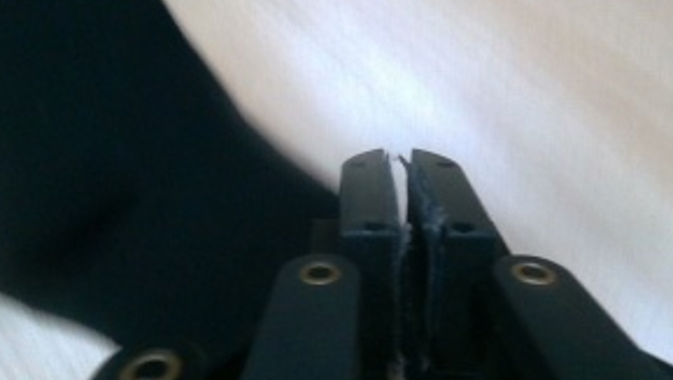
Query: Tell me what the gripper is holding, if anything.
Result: nothing that can be clearly seen
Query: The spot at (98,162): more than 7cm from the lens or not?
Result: Yes.
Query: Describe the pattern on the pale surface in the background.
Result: It has soft, blurry streaks running diagonally, a bit like wood grain.
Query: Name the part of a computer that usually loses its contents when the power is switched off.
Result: RAM
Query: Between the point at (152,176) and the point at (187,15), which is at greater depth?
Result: The point at (187,15).
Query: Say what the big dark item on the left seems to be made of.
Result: It seems to be made of a soft, dark fabric.
